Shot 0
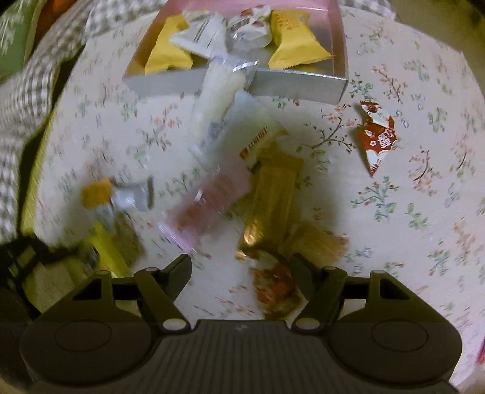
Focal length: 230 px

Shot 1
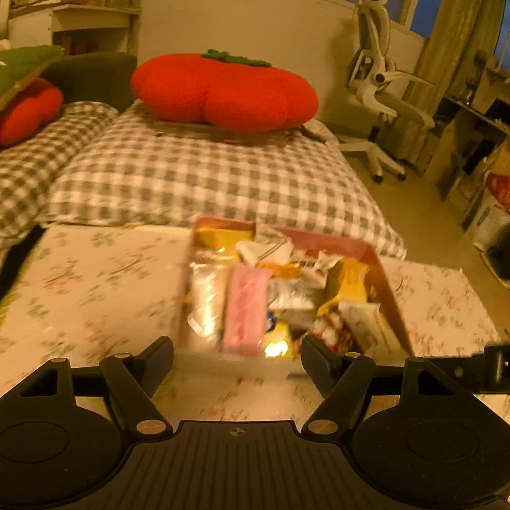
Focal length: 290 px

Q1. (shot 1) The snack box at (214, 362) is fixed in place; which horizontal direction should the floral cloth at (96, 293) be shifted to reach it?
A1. Right

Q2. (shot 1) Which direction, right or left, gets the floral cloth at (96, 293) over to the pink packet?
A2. Right

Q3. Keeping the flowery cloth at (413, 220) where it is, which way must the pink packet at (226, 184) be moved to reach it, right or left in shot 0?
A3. Right

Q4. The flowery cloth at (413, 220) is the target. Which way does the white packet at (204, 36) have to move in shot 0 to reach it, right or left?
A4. Right

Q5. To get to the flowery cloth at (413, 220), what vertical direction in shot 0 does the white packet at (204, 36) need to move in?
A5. Down

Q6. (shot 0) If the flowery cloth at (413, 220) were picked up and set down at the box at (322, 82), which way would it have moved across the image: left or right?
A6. Left

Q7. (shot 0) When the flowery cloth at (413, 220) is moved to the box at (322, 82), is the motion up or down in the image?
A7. Up

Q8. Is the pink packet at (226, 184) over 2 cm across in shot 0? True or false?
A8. True

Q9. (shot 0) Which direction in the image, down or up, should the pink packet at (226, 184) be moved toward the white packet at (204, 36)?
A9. Up

